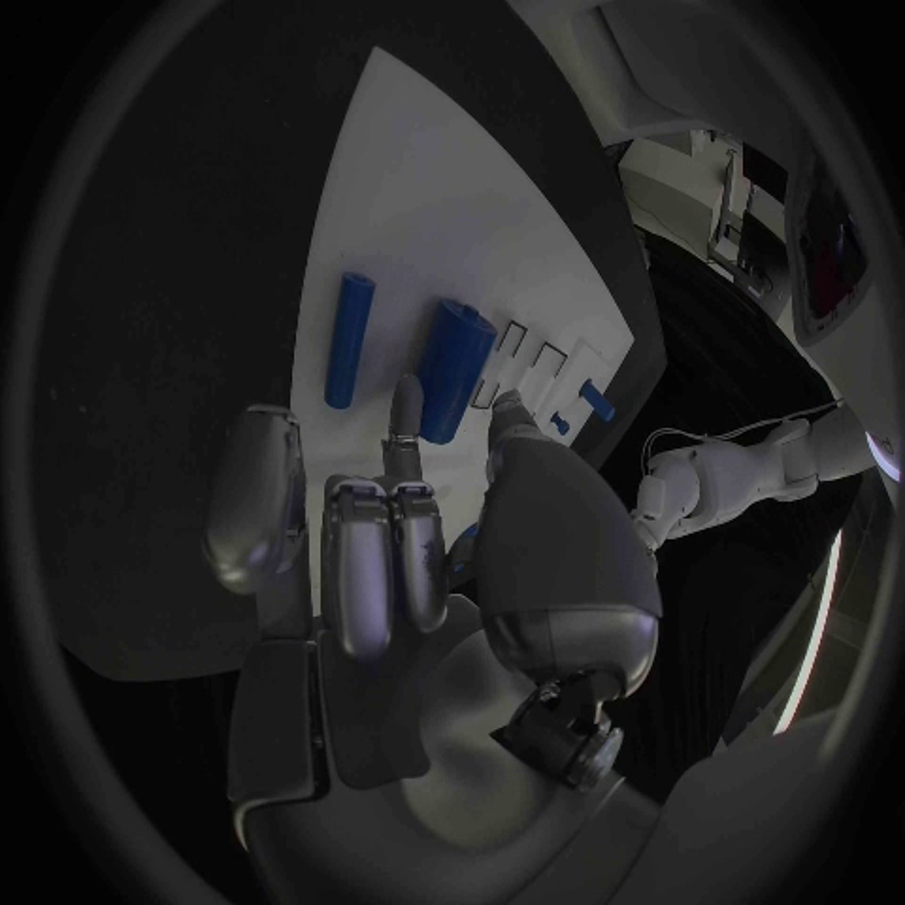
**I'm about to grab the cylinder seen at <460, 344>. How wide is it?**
3.0 cm.

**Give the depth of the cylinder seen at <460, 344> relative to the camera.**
11.6 cm.

